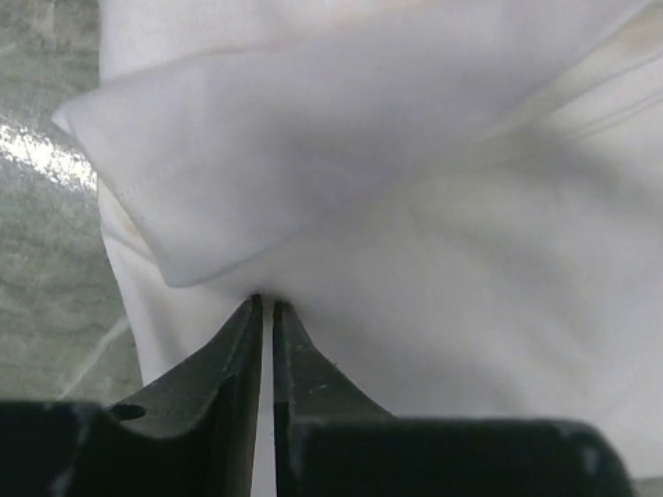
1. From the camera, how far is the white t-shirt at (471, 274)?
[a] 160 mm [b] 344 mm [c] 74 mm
[a] 160 mm
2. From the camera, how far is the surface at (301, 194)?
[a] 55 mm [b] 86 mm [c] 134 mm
[c] 134 mm
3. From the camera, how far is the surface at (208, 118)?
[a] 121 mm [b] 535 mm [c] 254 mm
[a] 121 mm
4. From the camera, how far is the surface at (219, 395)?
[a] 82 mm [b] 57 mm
[a] 82 mm
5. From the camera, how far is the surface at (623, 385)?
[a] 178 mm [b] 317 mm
[a] 178 mm
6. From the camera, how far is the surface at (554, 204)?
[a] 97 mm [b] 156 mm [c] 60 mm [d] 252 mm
[b] 156 mm
